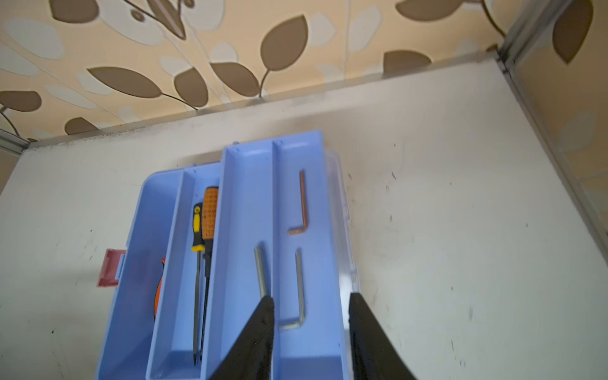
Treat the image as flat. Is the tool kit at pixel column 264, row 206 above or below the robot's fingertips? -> above
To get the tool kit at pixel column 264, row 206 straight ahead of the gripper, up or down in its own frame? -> down
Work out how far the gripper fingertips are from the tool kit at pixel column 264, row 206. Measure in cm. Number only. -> 16.5
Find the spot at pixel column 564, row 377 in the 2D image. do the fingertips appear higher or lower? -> higher
